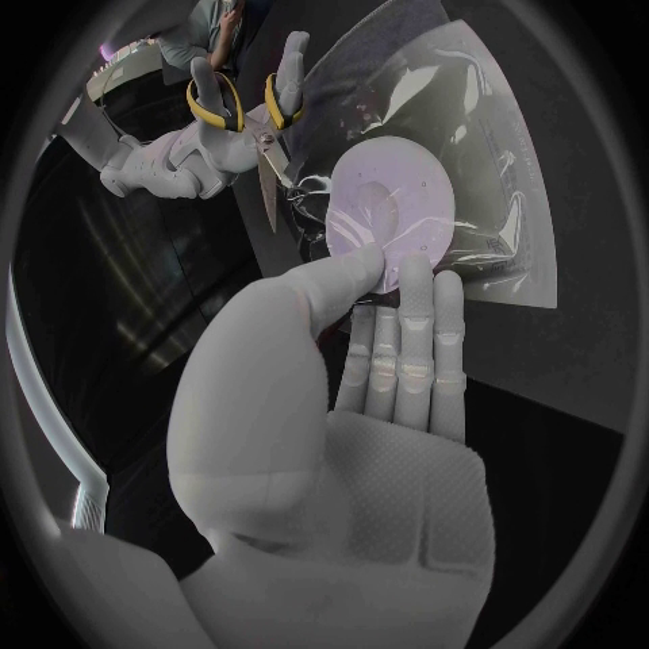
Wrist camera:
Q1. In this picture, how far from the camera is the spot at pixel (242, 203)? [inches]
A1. approx. 21.3 in

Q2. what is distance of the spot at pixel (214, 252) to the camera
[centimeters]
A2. approx. 91.0 cm

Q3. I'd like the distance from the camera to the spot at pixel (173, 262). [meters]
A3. approx. 0.774 m

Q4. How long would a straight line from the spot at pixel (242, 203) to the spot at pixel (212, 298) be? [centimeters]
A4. approx. 64.2 cm

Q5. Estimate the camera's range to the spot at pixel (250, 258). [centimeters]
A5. approx. 106.7 cm

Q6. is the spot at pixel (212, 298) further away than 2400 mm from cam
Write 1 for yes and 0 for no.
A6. 0

